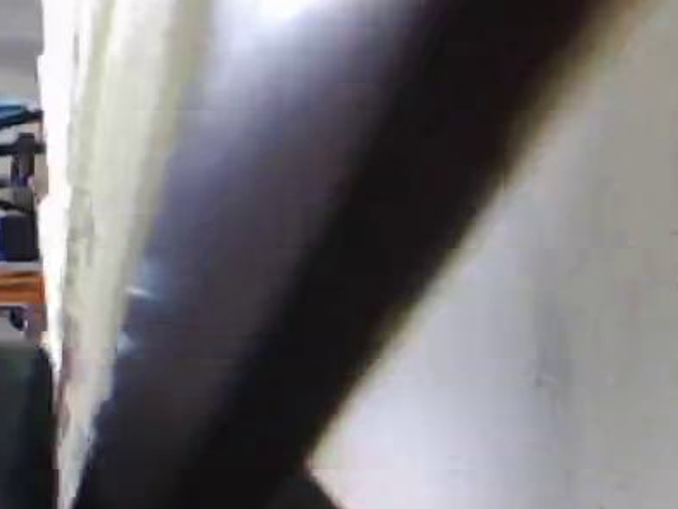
1. What depth would a depth sensor at the camera report for the point at column 565, row 401? No need to be exact.
53 cm
2. From this vantage point, how far off is the point at column 504, row 237? No need to be exact.
57 cm
3. Depth-wise, the point at column 639, row 452 or the point at column 535, row 295: which comes first?
The point at column 639, row 452
